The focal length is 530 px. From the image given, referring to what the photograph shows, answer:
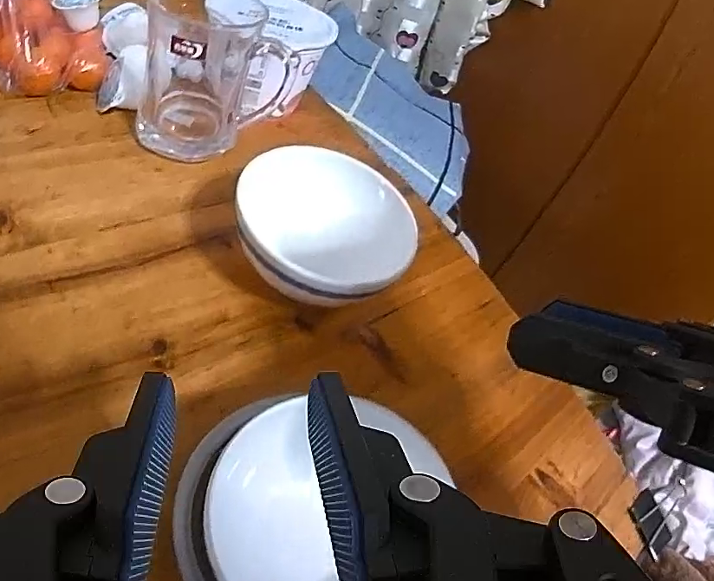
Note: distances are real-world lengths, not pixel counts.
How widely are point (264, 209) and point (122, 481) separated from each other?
0.24 meters

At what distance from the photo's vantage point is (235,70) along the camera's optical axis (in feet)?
1.08

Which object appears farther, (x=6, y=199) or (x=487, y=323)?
(x=487, y=323)

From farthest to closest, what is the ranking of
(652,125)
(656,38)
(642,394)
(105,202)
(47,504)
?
(652,125)
(656,38)
(105,202)
(642,394)
(47,504)

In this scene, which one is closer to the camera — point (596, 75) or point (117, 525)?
point (117, 525)

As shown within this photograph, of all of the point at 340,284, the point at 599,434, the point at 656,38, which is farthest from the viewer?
the point at 656,38

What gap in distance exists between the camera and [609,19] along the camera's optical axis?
2.596ft

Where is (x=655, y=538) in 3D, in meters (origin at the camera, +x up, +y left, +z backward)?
(-0.186, -0.236, -0.326)

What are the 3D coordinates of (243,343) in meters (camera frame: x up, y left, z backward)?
(-0.031, 0.065, -0.303)

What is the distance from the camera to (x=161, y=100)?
335 millimetres

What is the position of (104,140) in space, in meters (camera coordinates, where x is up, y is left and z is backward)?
(0.115, 0.189, -0.360)

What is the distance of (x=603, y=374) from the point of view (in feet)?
0.51

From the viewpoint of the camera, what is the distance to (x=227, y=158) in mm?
397

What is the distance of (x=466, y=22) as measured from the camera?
883mm

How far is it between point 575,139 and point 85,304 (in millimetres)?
922

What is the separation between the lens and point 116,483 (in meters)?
0.08

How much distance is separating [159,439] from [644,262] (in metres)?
1.01

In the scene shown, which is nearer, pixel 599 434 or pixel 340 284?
pixel 340 284

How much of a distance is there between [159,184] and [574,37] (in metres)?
0.84

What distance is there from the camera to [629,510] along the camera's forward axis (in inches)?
13.26

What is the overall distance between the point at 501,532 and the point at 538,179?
1037 mm

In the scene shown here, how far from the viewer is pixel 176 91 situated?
12.94 inches

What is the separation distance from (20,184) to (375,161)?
0.978 ft
